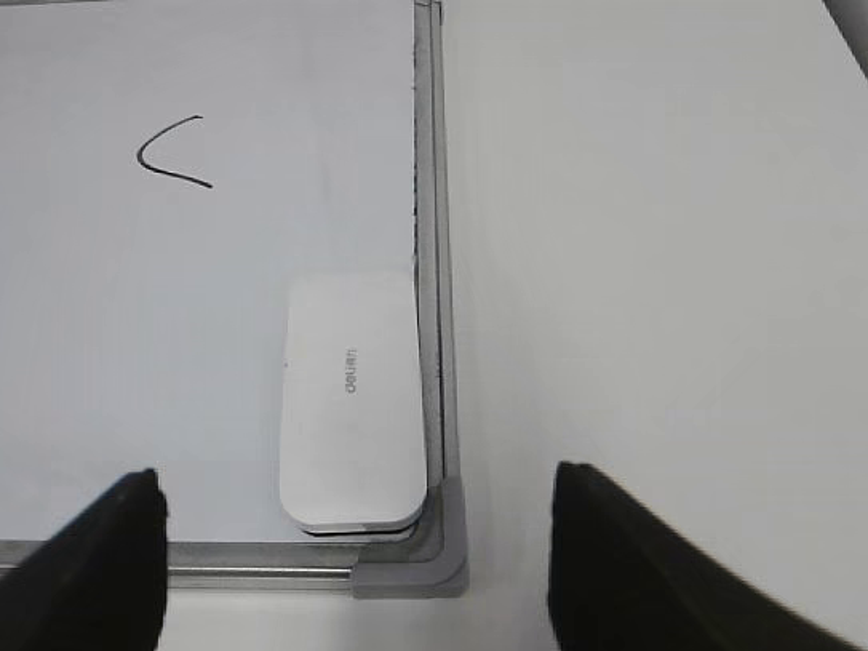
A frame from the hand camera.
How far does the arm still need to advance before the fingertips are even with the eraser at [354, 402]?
Roughly 8.4 in.

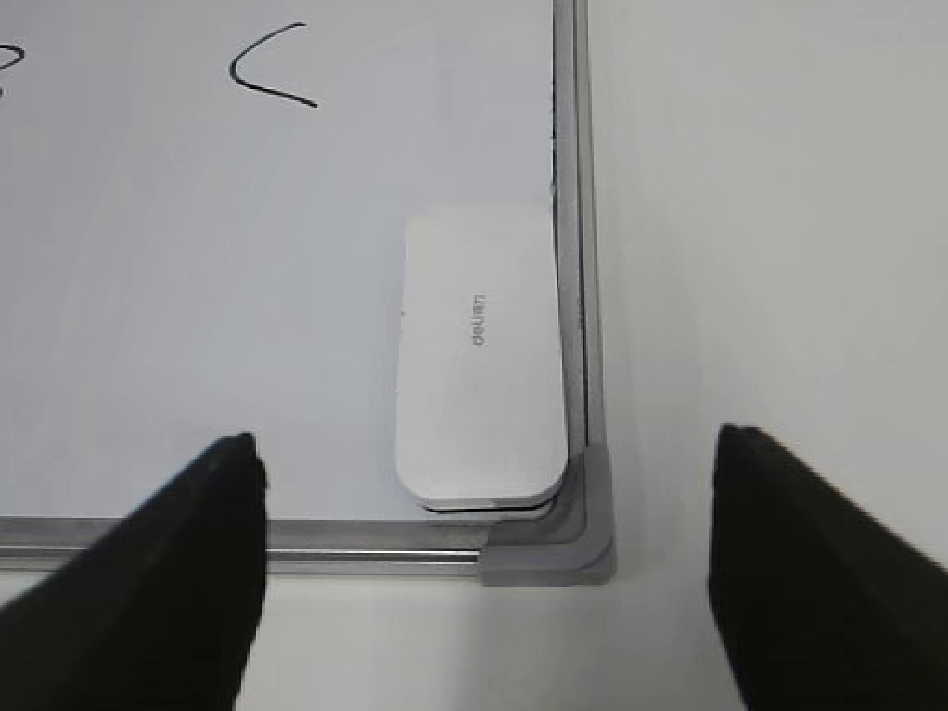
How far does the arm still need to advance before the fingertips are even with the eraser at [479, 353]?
Roughly 8.3 in.

